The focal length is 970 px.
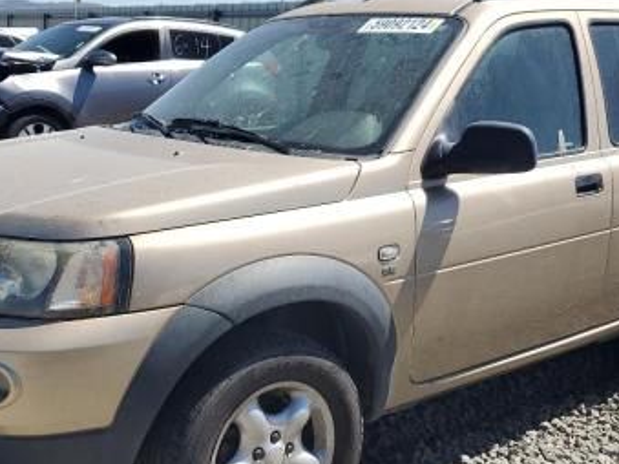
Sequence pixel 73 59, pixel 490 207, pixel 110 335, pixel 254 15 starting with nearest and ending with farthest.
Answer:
pixel 110 335, pixel 490 207, pixel 73 59, pixel 254 15

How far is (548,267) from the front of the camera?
149 inches

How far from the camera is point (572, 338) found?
4066 mm

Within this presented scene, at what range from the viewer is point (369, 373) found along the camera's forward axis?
331 centimetres

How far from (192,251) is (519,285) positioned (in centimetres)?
145

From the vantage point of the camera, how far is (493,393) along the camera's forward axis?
15.3 ft

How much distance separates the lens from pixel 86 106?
384 inches

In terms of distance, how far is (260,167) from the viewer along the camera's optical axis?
3.21m

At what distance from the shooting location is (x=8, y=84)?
9.35m

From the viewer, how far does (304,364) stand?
9.91ft

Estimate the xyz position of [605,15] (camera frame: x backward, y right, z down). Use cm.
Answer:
(-426, 127, -93)

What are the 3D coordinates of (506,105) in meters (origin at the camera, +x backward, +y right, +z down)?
(-3.73, 0.75, -0.48)

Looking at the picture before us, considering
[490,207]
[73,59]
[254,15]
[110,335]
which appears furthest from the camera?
[254,15]

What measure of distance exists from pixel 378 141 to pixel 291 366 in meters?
0.87

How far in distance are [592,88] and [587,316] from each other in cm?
95

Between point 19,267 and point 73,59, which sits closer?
point 19,267

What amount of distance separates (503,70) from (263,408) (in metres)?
1.60

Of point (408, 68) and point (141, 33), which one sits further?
point (141, 33)

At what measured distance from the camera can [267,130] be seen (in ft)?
11.9

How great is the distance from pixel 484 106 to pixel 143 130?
54.9 inches

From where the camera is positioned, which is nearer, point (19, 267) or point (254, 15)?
point (19, 267)

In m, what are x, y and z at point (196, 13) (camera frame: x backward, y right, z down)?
(-18.50, -2.15, -4.13)

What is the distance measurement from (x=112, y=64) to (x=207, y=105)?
635cm
